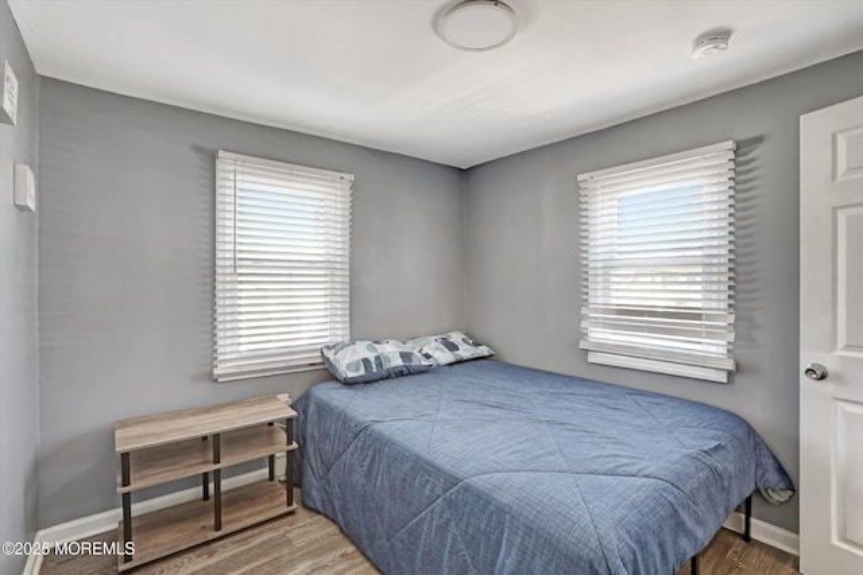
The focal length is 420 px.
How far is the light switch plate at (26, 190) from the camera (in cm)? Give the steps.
Edge pixels: (24, 163), (24, 210)
Physical size: about 19.1 cm
Size in the image = 210 - 163 = 47 px
Depth = focal length * physical size / size in the image = 420 * 19.1 / 47 = 170.7 cm
